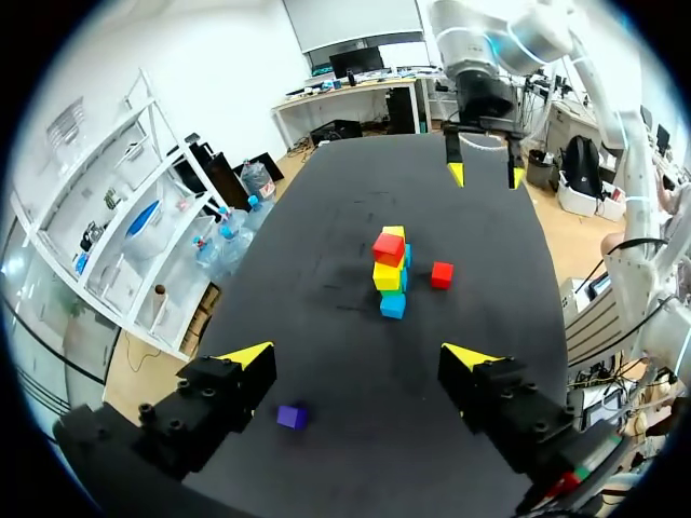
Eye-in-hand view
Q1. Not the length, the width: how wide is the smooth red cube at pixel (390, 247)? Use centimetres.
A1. 4.1 centimetres

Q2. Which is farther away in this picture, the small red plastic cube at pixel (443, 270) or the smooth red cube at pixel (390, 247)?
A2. the small red plastic cube

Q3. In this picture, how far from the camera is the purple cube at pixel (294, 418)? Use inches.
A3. 9.9 inches

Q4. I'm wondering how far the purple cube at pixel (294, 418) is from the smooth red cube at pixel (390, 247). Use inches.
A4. 10.4 inches

